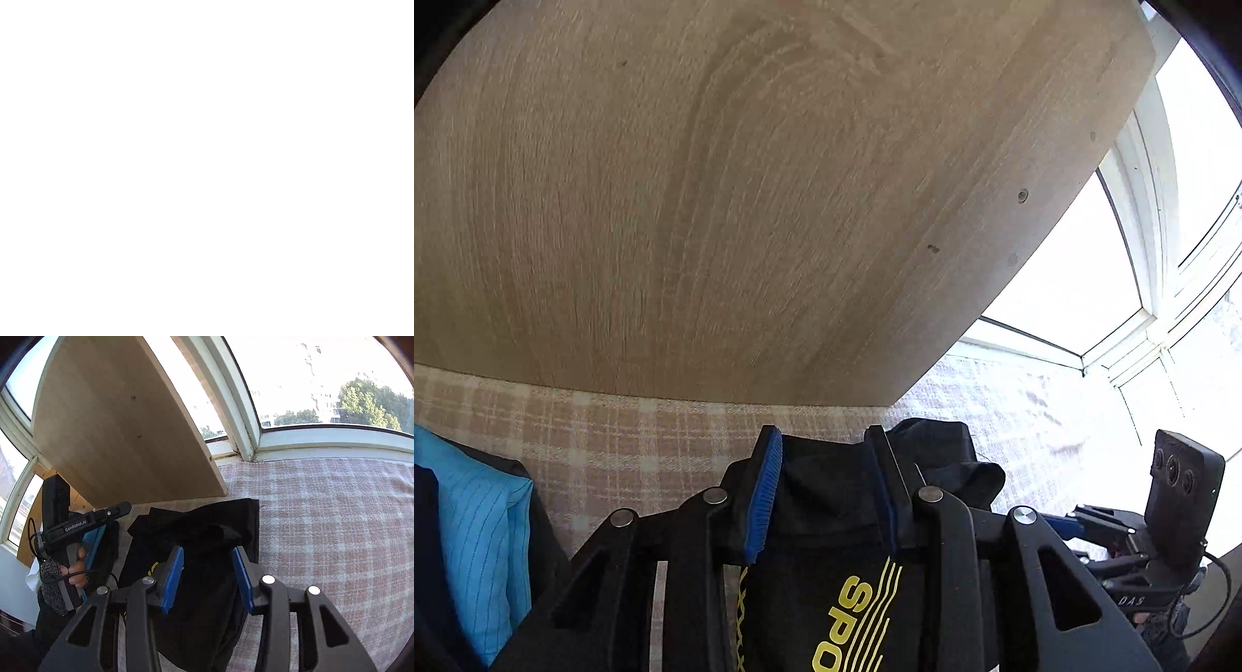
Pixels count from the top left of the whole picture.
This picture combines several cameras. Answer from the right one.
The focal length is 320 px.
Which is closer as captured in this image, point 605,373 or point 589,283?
point 589,283

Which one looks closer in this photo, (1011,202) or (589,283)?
(589,283)

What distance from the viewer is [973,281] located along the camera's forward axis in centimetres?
19.3

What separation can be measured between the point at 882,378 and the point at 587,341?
0.694 feet

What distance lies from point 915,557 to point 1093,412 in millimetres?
946

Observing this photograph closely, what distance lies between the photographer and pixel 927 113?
0.103 metres

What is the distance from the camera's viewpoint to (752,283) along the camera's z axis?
15.6 centimetres

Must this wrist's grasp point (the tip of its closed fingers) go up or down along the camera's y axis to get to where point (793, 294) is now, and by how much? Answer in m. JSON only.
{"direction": "up", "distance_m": 0.065}

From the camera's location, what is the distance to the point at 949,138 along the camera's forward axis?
4.49 inches

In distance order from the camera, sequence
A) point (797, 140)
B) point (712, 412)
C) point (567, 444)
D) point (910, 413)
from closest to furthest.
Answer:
1. point (797, 140)
2. point (567, 444)
3. point (712, 412)
4. point (910, 413)

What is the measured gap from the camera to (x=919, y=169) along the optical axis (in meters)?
0.126

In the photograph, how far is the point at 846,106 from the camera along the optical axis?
0.097 meters

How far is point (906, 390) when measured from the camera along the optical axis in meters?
0.276

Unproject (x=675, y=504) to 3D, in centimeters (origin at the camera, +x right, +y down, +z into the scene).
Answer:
(-8.7, 9.0, 15.8)

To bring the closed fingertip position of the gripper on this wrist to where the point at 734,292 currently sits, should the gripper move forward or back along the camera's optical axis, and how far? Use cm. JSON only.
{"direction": "forward", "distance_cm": 2.7}

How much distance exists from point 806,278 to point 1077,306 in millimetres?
657

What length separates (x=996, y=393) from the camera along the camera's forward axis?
39.2 centimetres

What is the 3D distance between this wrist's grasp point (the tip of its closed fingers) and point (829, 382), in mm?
104

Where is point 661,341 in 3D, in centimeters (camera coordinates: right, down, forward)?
(-9.4, -0.6, 16.7)

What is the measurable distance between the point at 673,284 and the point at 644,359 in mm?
59

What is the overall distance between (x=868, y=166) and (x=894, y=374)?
172 mm

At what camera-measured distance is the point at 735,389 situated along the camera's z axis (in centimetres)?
20.9

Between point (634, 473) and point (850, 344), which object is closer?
point (634, 473)

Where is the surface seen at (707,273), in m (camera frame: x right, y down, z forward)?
(-0.056, -0.038, 0.144)

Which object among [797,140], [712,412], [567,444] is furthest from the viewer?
[712,412]

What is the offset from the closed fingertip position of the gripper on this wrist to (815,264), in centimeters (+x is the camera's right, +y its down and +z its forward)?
(-0.4, -7.9, 2.7)

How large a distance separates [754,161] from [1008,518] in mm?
145
